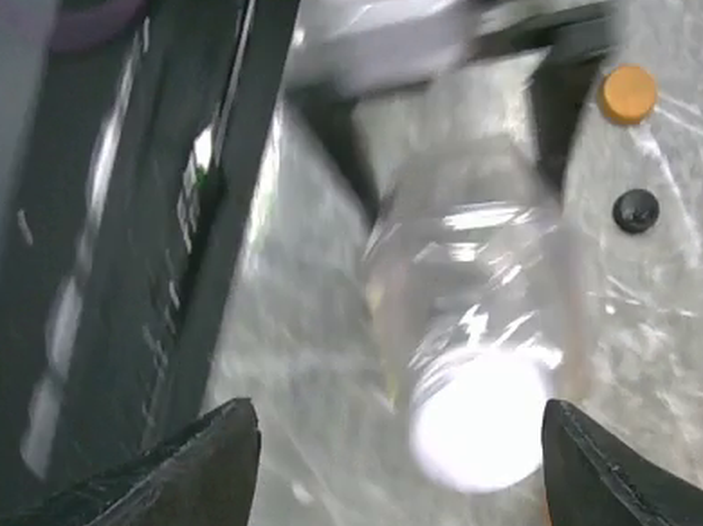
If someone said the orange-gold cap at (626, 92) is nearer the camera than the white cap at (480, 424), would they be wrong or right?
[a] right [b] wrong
[b]
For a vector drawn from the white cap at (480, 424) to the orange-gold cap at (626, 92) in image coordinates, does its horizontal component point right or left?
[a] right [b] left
[a]
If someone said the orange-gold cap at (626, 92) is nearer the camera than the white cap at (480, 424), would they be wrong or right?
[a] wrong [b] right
[a]
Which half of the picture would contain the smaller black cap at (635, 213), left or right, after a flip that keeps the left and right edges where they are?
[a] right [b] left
[a]
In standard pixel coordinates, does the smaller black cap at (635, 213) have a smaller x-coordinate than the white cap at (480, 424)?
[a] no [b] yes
[a]
